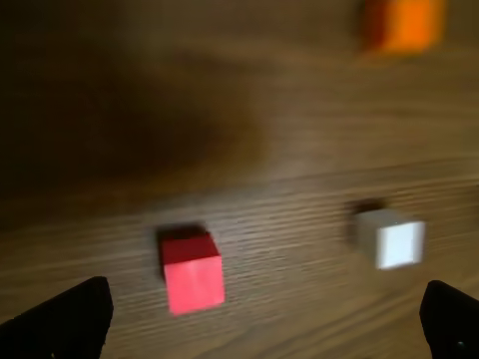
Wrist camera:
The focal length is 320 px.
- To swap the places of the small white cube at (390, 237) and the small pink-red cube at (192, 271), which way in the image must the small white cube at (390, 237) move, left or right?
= left
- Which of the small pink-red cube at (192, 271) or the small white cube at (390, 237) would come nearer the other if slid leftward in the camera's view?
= the small white cube
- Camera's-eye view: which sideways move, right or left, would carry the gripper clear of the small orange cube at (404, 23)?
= left
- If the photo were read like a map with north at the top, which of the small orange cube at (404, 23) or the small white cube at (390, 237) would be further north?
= the small orange cube
